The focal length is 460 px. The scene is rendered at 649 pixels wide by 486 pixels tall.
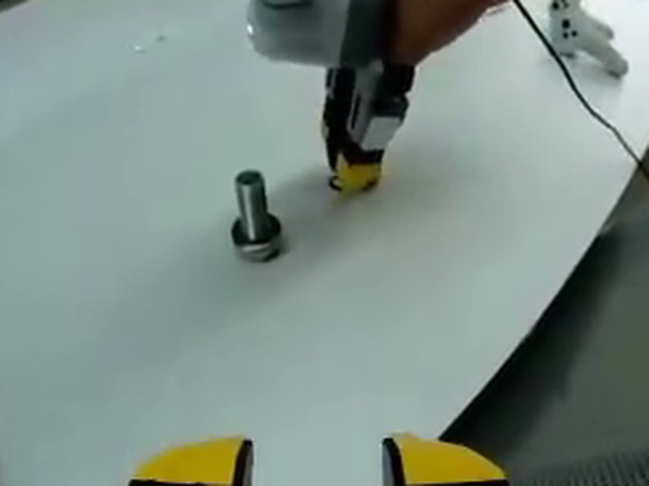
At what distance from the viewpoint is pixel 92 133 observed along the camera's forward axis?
44.0 cm

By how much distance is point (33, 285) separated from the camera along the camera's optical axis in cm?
31.3

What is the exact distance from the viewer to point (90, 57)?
56.6 centimetres

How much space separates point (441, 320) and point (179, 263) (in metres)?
0.193

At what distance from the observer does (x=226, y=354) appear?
284 mm

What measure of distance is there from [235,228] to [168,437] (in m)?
0.152

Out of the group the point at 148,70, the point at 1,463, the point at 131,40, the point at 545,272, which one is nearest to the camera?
the point at 1,463

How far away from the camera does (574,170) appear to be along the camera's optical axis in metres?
0.407

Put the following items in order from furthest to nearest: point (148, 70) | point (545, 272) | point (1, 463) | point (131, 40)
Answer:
point (131, 40)
point (148, 70)
point (545, 272)
point (1, 463)

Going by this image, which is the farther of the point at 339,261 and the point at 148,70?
the point at 148,70

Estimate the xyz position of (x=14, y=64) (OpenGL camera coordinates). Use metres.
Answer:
(-0.506, 0.293, -0.585)

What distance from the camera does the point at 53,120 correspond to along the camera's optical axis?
46.2 centimetres

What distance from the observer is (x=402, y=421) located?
10.09 inches

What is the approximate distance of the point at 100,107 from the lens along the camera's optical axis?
474 millimetres

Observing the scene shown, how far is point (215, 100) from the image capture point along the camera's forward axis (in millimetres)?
472

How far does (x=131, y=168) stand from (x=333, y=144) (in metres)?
0.194

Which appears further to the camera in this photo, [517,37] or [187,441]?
[517,37]

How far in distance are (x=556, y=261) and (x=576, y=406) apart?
0.122 meters

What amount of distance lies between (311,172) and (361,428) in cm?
22.3

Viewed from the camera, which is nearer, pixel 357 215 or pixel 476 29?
pixel 357 215

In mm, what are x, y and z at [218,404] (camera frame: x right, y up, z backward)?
(-64, -98, -261)

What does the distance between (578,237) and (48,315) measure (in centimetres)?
43.0

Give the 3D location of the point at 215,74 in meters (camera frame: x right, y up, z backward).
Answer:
(-0.128, 0.200, -0.510)
